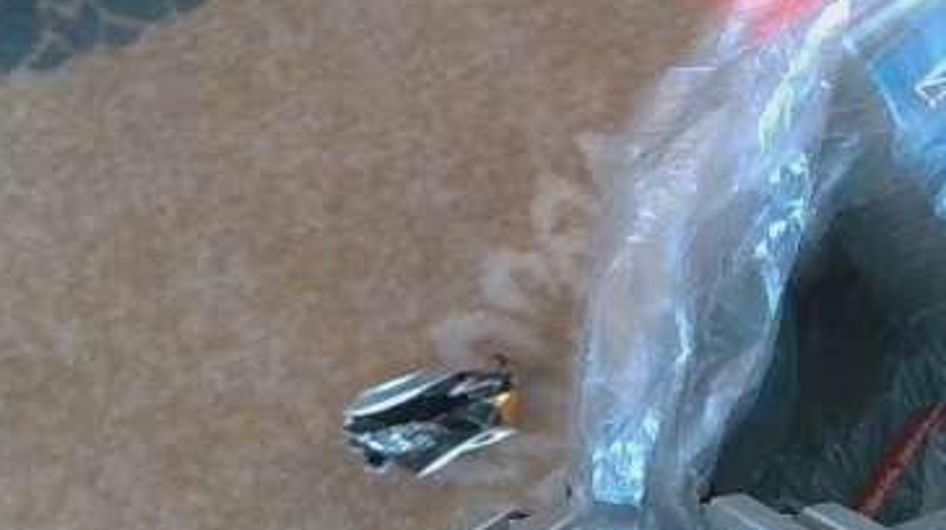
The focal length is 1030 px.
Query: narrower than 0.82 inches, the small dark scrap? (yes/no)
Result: No
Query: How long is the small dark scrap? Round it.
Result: Roughly 3 inches.
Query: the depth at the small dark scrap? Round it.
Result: 18 inches or so.
